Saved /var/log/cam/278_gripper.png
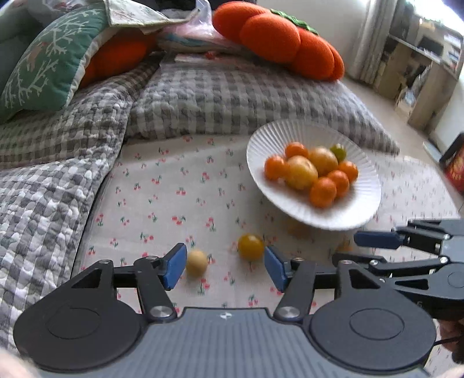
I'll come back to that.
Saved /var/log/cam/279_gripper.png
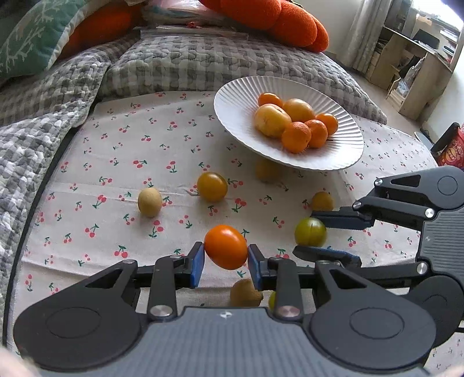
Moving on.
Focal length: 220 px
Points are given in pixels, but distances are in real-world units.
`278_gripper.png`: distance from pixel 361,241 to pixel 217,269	6 in
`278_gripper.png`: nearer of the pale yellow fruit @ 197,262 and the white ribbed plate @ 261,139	The pale yellow fruit
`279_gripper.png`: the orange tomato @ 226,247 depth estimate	6 in
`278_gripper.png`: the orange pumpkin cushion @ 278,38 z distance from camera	13 in
